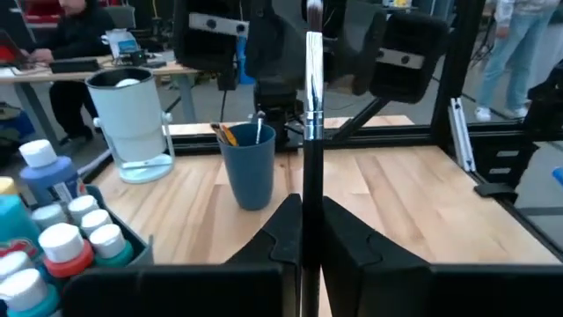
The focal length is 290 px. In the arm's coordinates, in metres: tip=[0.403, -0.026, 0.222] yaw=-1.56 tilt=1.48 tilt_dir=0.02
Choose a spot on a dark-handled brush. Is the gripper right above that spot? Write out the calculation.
Dark-handled brush: at (310, 132)
Spot straight below the gripper: (310, 210)
Offset right in the picture ≈ 0.000 m
Offset up in the picture ≈ -0.003 m
Picture right, in the arm's axes = (cos(yaw), sin(yaw)) = (cos(-1.56), sin(-1.56)) = (0.011, -1.000)
Picture up, in the arm's axes = (-sin(yaw), cos(yaw)) = (1.000, 0.011)
Move = offset right * picture right + offset up * picture up = 0.000 * (0.011, -1.000) + (-0.003) * (1.000, 0.011) = (-0.003, 0.000) m
Target = tip + move = (0.403, -0.026) + (-0.003, 0.000) = (0.400, -0.026) m
Distance to move = sqrt((-0.003)^2 + 0.000^2) = 0.003 m
Lined up (within 0.02 m)? 0.003 < 0.02, so yes
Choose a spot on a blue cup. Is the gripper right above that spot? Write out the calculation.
Blue cup: at (249, 167)
Spot straight below the gripper: (310, 210)
Offset right in the picture ≈ -0.064 m
Offset up in the picture ≈ 0.273 m
Picture right, in the arm's axes = (cos(yaw), sin(yaw)) = (cos(-1.56), sin(-1.56)) = (0.011, -1.000)
Picture up, in the arm's axes = (-sin(yaw), cos(yaw)) = (1.000, 0.011)
Move = offset right * picture right + offset up * picture up = -0.064 * (0.011, -1.000) + 0.273 * (1.000, 0.011) = (0.272, 0.067) m
Target = tip + move = (0.403, -0.026) + (0.272, 0.067) = (0.675, 0.041) m
Distance to move = sqrt(0.272^2 + 0.067^2) = 0.280 m
Lined up (within 0.02 m)? 0.280 >= 0.02, so no
